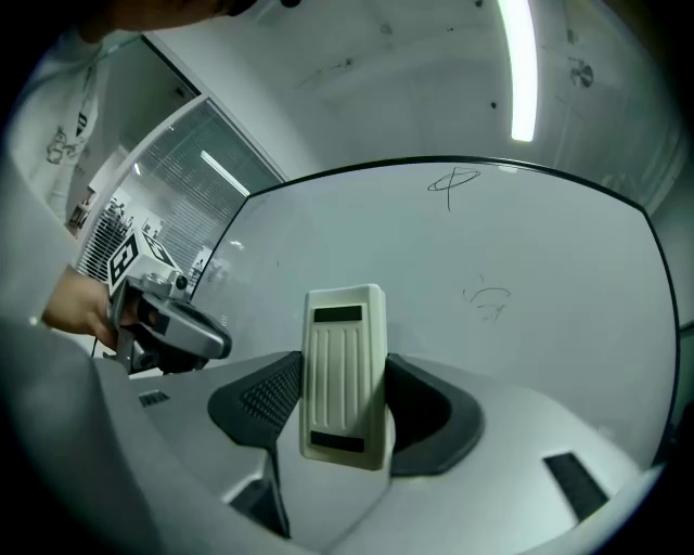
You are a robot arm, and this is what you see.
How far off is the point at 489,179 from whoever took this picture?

~188 millimetres

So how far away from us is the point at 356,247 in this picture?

~237 millimetres

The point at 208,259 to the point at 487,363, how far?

~767 millimetres

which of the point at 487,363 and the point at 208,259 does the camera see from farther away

the point at 208,259

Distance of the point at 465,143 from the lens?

~1410 millimetres

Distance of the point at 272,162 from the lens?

~1202 millimetres

